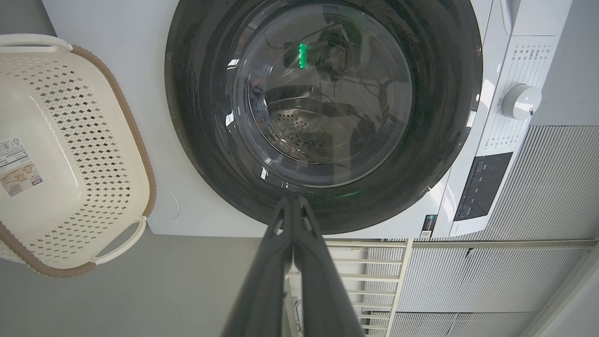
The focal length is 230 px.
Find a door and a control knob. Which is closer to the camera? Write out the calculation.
Door: at (197, 141), depth ≈ 37.5 cm
Control knob: at (520, 100), depth ≈ 30.0 cm
Compare the depths: 30.0 < 37.5
Closer to the camera: control knob
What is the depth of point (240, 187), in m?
0.413
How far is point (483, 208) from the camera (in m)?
0.405
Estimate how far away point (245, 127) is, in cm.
41.6
